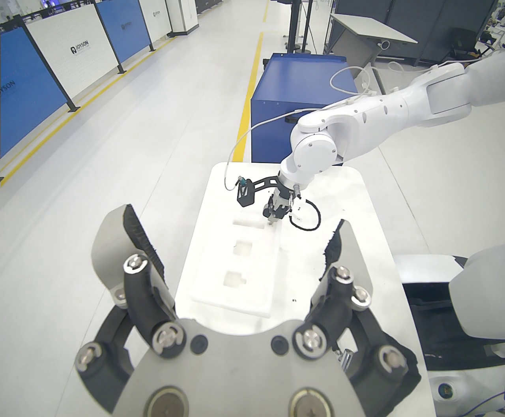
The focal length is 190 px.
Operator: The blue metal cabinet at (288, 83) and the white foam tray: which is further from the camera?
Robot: The blue metal cabinet
